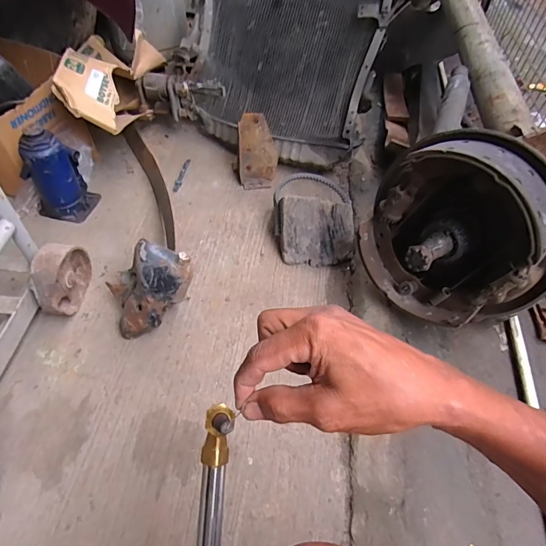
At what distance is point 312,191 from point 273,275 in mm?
332

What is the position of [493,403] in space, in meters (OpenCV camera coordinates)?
(0.137, 0.081, 0.242)

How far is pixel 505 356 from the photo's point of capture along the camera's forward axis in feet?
2.609

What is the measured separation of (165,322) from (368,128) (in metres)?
0.961

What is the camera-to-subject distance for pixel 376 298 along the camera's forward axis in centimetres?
84.9

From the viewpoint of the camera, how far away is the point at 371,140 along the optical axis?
1275 millimetres

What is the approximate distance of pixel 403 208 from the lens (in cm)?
74.6

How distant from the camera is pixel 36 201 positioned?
1.027m

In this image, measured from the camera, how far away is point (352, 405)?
23.3cm

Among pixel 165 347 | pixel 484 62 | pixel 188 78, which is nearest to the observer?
pixel 165 347

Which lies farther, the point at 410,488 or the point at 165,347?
the point at 165,347

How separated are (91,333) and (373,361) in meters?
0.711

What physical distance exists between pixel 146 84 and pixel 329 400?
3.898 feet

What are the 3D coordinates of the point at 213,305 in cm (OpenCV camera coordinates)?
(-13.1, 7.1, 85.2)

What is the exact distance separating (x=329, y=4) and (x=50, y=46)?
33.75 inches

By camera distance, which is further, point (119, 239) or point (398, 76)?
point (398, 76)

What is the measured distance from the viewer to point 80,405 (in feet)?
2.304

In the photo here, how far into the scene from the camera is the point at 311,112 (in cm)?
114.5

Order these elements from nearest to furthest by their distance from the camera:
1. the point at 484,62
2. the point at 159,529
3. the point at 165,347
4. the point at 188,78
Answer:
the point at 159,529
the point at 165,347
the point at 484,62
the point at 188,78

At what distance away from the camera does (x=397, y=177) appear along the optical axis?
77.5 centimetres

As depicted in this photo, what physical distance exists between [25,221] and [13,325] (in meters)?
0.396

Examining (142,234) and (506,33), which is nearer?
(142,234)

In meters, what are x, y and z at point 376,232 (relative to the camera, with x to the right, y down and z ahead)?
(0.217, -0.085, 0.814)
